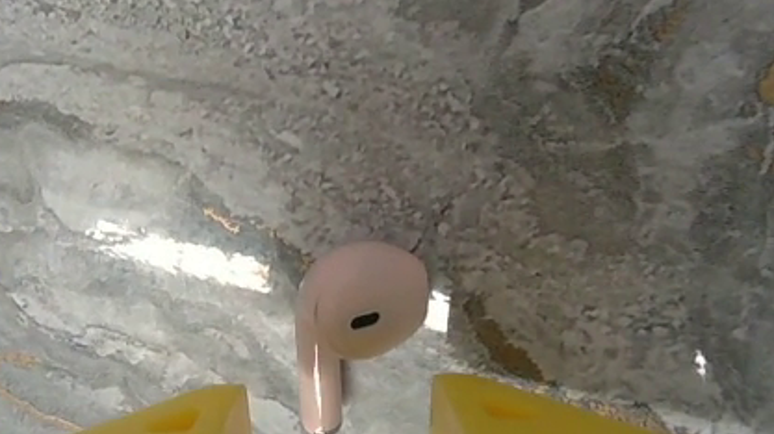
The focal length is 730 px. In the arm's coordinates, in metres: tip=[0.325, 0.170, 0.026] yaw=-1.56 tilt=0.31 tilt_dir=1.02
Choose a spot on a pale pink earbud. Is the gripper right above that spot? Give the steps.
Pale pink earbud: at (362, 295)
Going straight down, the gripper lands at: (358, 365)
Error right in the picture ≈ 0.002 m
Error up in the picture ≈ 0.014 m
Picture right, in the arm's axes = (cos(yaw), sin(yaw)) = (cos(-1.56), sin(-1.56)) = (0.011, -1.000)
Picture up, in the arm's axes = (-sin(yaw), cos(yaw)) = (1.000, 0.011)
Move = error right × picture right + error up × picture up = 0.002 × (0.011, -1.000) + 0.014 × (1.000, 0.011) = (0.014, -0.002) m
Goal = tip + move = (0.325, 0.170) + (0.014, -0.002) = (0.339, 0.168) m
Distance to move = √(0.014² + (-0.002)²) = 0.014 m
Lined up (within 0.02 m)? 0.014 < 0.02, so yes
